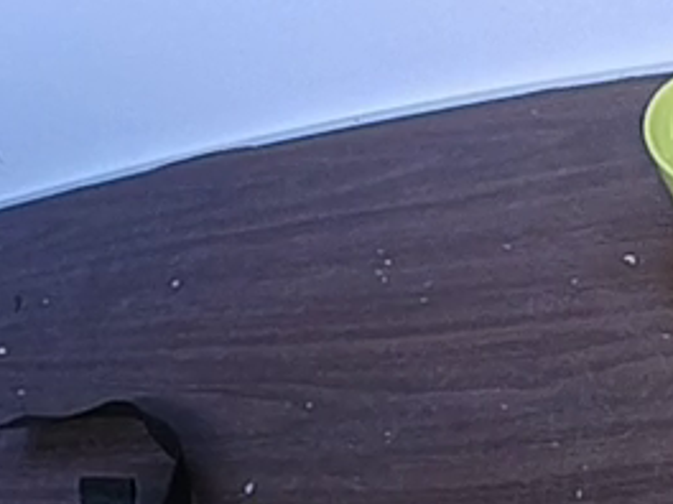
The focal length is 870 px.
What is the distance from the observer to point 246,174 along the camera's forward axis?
2.010 ft

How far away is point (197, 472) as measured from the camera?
0.426 metres

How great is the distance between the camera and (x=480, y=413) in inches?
15.58

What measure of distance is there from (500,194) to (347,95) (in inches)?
6.44

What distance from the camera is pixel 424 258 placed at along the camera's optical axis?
485 millimetres

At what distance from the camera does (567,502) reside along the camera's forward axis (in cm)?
34.6

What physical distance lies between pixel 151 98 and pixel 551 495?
436 millimetres

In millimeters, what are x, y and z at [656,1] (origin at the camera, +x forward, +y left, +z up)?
(524, -209, 164)

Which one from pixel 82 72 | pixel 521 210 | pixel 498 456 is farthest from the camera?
pixel 82 72

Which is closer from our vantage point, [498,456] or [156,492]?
[498,456]

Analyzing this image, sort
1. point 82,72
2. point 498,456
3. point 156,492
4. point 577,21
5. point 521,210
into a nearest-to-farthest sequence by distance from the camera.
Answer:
point 498,456 → point 156,492 → point 521,210 → point 577,21 → point 82,72

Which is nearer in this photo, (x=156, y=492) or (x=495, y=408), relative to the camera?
(x=495, y=408)

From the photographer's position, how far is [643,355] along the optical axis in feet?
1.270

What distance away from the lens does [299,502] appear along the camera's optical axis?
1.284 feet

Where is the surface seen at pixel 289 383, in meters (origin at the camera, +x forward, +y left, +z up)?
(0.450, 0.025, -0.069)

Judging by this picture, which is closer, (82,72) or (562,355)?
(562,355)

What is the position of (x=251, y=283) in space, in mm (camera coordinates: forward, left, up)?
(523, 52, -19)

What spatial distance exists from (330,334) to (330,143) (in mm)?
182

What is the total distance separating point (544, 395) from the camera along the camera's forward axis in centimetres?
39.0

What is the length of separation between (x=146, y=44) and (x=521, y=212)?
30.4cm

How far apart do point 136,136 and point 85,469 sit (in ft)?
1.014

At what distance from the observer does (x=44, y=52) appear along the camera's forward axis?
635 mm

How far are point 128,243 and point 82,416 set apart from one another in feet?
0.517
